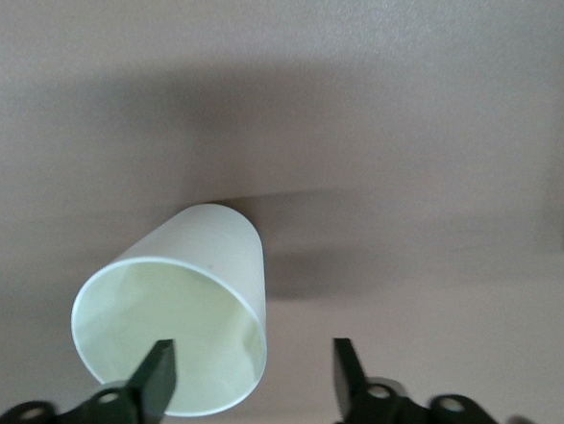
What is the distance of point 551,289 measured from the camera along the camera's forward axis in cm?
21.5

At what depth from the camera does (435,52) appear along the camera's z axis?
171 millimetres

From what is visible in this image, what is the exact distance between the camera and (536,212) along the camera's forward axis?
0.198 metres

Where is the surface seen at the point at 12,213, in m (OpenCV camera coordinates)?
(-0.156, 0.001, 0.212)

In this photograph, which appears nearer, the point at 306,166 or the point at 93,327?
the point at 93,327

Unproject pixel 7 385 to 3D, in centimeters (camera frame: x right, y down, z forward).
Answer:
(-19.9, 12.5, 26.3)

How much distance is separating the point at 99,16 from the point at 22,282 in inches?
6.54

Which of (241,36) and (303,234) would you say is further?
(303,234)

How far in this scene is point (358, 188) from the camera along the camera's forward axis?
0.197 m

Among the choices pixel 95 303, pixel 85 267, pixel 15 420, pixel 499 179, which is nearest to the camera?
pixel 15 420

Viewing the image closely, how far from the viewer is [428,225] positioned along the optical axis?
0.203 meters

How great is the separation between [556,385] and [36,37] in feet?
1.185

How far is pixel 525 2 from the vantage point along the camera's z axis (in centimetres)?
16.3

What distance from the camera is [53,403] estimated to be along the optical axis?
26.8 centimetres

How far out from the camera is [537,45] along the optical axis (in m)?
0.169

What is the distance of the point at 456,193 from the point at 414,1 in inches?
3.75

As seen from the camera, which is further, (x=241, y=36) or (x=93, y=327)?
(x=241, y=36)

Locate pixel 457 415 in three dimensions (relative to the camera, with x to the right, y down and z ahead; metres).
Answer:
(0.046, 0.054, 0.097)

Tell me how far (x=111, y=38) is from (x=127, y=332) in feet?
0.451

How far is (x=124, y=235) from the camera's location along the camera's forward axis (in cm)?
21.4

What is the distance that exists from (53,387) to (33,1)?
0.247 metres

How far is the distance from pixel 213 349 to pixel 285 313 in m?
0.063

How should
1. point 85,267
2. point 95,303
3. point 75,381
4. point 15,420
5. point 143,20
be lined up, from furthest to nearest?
point 75,381 > point 85,267 > point 143,20 > point 95,303 > point 15,420
